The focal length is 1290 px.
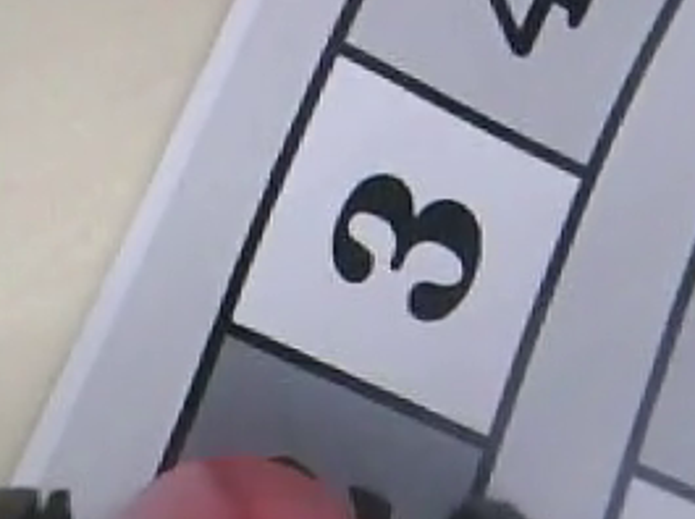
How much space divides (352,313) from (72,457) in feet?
0.152

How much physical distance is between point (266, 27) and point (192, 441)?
63mm

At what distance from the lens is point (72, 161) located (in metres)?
0.189

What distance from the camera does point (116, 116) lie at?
19.1 centimetres

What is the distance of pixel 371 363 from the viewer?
0.193m

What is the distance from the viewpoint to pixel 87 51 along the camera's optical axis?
0.192m

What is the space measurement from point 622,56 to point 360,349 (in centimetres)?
6.3

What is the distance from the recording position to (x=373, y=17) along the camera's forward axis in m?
0.200

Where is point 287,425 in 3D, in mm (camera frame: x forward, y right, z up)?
(189, -9, -25)

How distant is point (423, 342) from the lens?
0.195m

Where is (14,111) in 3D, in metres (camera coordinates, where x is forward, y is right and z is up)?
(0.188, -0.049, 0.022)

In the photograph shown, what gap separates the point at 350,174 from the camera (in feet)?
0.642

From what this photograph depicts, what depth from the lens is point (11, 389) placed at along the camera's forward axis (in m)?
0.182

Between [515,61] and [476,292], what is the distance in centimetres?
3.7

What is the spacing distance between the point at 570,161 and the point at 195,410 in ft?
0.229

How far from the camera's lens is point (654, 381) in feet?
0.658

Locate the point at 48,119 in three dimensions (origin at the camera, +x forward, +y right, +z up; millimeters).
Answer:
(189, -44, 21)

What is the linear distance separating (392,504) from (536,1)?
81mm
